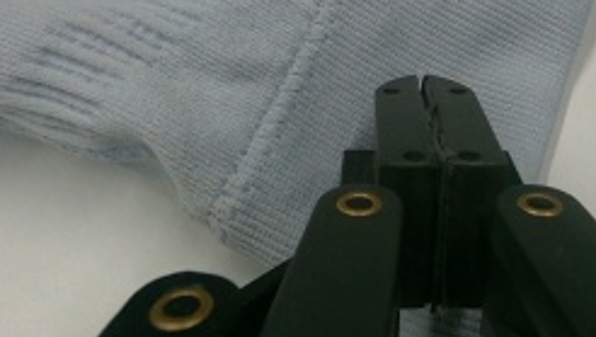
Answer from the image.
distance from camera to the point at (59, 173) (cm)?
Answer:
Roughly 13 centimeters.
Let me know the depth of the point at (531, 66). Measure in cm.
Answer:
It's 11 centimeters away.
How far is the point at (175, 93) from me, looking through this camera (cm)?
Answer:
It's 10 centimeters away.
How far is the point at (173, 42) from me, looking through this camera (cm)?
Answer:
It's roughly 10 centimeters from the lens.
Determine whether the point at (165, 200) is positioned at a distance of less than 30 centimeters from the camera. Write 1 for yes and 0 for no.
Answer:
1
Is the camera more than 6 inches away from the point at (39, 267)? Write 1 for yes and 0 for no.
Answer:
0
